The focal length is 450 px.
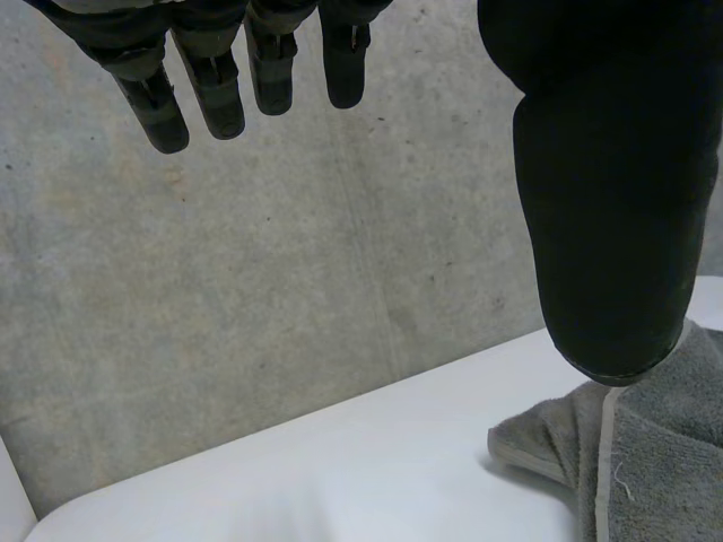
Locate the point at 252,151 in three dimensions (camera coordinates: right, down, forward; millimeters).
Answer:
(-163, -183, 658)

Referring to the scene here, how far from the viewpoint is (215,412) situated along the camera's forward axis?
2.244 ft

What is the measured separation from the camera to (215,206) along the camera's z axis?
0.652 m

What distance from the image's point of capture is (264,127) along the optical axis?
0.658m

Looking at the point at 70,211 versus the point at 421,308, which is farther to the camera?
the point at 421,308

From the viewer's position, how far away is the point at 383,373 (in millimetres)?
748

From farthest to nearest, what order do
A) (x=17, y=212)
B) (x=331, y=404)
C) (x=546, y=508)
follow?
(x=331, y=404), (x=17, y=212), (x=546, y=508)

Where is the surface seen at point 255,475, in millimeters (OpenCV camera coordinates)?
(-138, 261, 572)

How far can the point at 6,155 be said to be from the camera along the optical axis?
0.580m

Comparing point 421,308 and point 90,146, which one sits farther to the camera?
point 421,308

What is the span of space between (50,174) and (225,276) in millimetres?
267

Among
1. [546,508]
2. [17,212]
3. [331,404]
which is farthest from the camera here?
[331,404]

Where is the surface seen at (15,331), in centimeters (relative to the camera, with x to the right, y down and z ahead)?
(-47.8, 7.8, 60.4)

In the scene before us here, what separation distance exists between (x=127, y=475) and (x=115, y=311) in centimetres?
25.1

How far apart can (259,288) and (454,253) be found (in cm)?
33.1

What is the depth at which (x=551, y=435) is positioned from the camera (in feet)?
1.355

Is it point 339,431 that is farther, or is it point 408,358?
point 408,358

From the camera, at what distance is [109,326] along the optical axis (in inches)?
24.94

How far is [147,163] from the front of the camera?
62.4cm

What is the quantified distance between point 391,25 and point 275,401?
0.622 meters

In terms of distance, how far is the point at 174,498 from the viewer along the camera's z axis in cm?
56.9

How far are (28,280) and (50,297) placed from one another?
0.113 ft

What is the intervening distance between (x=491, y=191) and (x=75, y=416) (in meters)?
0.739
